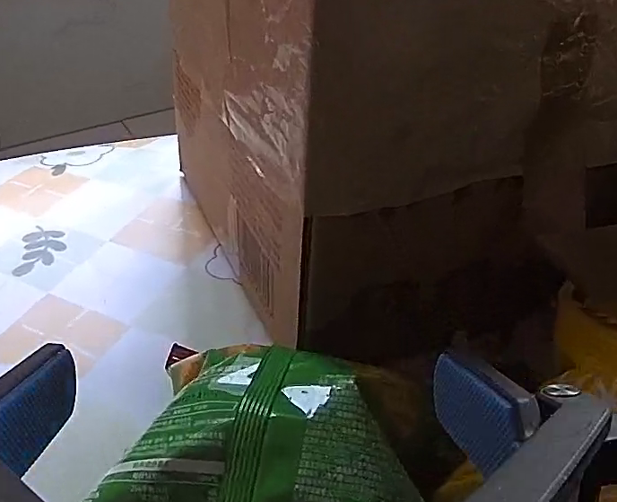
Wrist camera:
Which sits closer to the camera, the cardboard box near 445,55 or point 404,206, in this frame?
cardboard box near 445,55
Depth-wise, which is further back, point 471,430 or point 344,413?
point 344,413
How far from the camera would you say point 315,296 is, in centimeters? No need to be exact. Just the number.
27
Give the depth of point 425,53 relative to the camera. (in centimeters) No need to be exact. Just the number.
22
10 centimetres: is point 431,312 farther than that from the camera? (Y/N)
Y
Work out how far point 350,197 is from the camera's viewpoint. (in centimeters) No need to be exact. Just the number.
25
